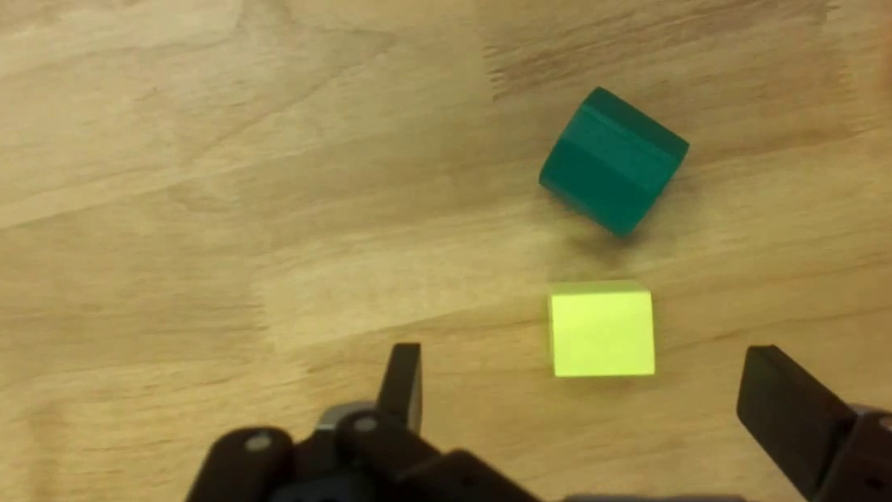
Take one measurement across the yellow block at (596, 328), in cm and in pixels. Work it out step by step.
Physical span ≈ 3.5 cm
Edge pixels: (550, 330), (653, 327)
Apparent span = √((653 - 550)² + (330 - 327)²) = 103 px
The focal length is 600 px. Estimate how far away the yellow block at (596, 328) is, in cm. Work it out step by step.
Depth = focal length · physical span / apparent span = 600 · 3.5 / 103 = 20.4 cm
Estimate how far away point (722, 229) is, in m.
0.231
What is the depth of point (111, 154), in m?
0.249
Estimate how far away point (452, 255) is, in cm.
23.9
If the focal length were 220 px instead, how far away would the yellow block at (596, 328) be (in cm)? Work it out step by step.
Depth = focal length · physical span / apparent span = 220 · 3.5 / 103 = 7.5 cm
